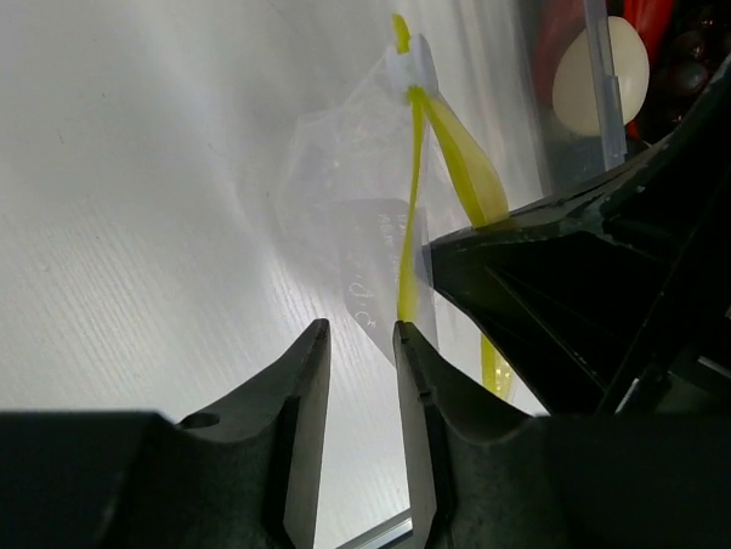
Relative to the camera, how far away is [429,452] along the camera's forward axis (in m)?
0.075

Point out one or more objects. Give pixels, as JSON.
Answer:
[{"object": "clear zip-top bag", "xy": [353, 185]}]

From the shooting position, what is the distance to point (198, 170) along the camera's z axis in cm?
24.0

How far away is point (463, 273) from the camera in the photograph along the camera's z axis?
0.149m

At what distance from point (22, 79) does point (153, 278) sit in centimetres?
10.5

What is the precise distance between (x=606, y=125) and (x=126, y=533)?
0.227 metres

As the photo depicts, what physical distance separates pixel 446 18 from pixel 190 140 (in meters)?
0.157

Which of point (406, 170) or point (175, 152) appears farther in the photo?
point (406, 170)

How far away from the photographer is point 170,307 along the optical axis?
24.8cm

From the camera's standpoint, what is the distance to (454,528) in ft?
0.208

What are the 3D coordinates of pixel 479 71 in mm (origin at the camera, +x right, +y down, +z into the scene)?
(67, -120, 277)

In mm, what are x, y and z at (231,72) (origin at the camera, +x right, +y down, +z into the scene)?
(-67, -101, 237)

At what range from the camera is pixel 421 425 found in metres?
0.084

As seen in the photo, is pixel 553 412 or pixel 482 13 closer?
pixel 553 412

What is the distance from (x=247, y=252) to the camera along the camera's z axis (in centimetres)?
25.5

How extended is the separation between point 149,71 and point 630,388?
0.237 m

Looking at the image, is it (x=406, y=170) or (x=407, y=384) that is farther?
(x=406, y=170)

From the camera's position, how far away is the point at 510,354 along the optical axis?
0.468 feet
